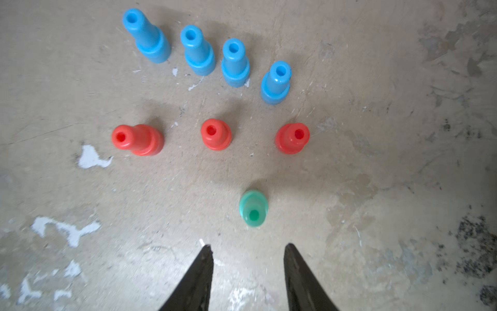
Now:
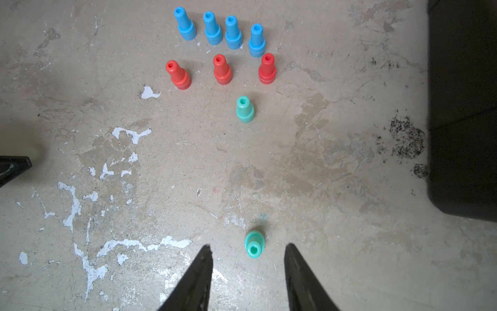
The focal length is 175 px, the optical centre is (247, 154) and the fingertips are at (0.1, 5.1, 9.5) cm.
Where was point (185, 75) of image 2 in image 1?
[153, 138]
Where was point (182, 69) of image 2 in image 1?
[146, 128]
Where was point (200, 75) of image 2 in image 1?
[179, 130]
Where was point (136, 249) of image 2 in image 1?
out of view
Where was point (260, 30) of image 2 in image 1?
[285, 76]
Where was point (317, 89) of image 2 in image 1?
[362, 166]
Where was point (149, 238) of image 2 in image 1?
out of view
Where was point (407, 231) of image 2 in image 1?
out of view
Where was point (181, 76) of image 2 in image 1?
[145, 144]
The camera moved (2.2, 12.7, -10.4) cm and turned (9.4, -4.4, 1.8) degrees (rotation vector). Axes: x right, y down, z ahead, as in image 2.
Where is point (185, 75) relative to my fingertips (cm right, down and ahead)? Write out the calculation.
Match in image 1: (153, 138)
Lens distortion: small
Corrected for the turn = (153, 138) rotated by (-9.4, 4.4, -1.8) degrees = (170, 169)
Disparity in y = 169 - 75 = 94 px
Pixels from centre = 169 - 154 = 15 px
Depth = (focal length * move down - pixels from centre * move ahead) / disparity = (175 * 12.7 - 15 * (-10.4)) / 94 = (2222.5 - (-156)) / 94 = 2378.5 / 94 = 25.3 cm
Right of the camera ~ -8.9 cm
Down from the camera ~ -10.7 cm
From the fingertips = (right, down, depth) - fingertips = (-8.9, -10.7, 25.3) - (0.1, 5.1, 9.5) = (-9.0, -15.8, 15.8) cm
Is that point where the fingertips would close? no
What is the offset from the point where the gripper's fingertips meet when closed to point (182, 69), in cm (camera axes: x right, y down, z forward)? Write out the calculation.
Match in image 1: (146, 128)
Lens distortion: small
Corrected for the turn = (146, 128) rotated by (-9.4, 4.4, -1.8) degrees = (164, 160)
Disparity in y = 160 - 69 = 91 px
Pixels from centre = 160 - 154 = 6 px
Depth = (focal length * move down - pixels from centre * move ahead) / disparity = (175 * 12.7 - 6 * (-10.4)) / 91 = (2222.5 - (-62.4)) / 91 = 2284.9 / 91 = 25.1 cm
Right of the camera ~ -9.3 cm
Down from the camera ~ -11.4 cm
From the fingertips = (right, down, depth) - fingertips = (-9.3, -11.4, 25.1) - (0.1, 5.1, 9.5) = (-9.4, -16.5, 15.6) cm
Is that point where the fingertips would close? no
